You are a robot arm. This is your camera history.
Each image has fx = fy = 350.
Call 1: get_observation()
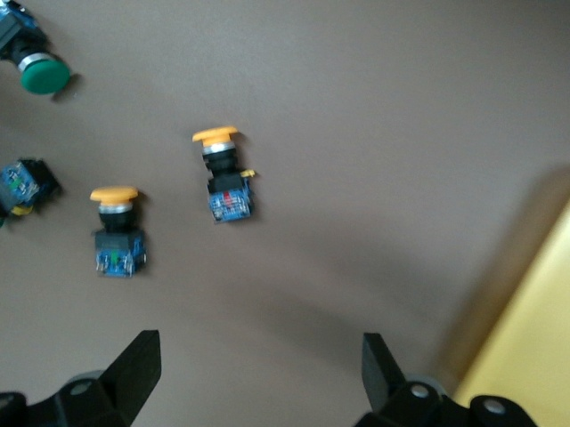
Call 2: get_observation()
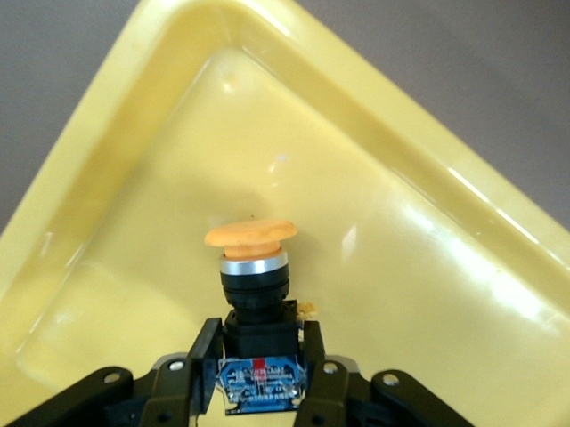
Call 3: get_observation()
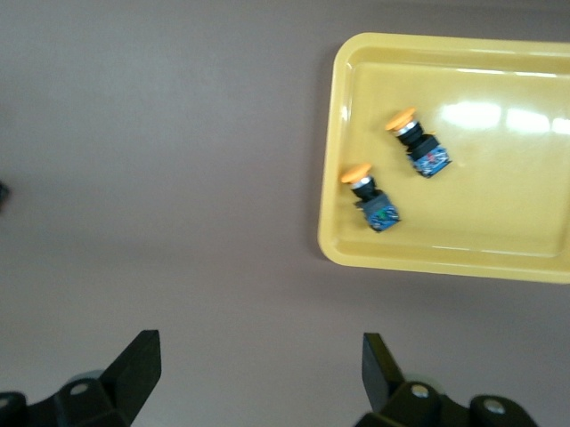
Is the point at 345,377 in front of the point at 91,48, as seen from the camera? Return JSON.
{"result": false}
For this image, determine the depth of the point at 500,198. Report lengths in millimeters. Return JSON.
{"result_mm": 423}
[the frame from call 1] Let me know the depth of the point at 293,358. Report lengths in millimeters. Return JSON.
{"result_mm": 341}
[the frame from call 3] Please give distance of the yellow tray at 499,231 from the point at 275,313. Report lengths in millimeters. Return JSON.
{"result_mm": 308}
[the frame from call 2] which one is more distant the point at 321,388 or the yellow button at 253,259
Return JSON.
{"result": "yellow button at 253,259"}
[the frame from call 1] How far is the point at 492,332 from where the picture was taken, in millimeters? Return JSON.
{"result_mm": 318}
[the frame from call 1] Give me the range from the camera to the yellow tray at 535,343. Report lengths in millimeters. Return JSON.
{"result_mm": 315}
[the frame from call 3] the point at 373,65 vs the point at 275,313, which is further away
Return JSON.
{"result": "point at 275,313"}
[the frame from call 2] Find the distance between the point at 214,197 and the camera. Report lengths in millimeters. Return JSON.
{"result_mm": 177}
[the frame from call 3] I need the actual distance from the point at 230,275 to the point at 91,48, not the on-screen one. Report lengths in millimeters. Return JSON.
{"result_mm": 331}
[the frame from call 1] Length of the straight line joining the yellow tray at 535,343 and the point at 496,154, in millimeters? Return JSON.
{"result_mm": 180}
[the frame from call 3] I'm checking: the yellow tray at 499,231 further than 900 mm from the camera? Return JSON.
{"result": false}
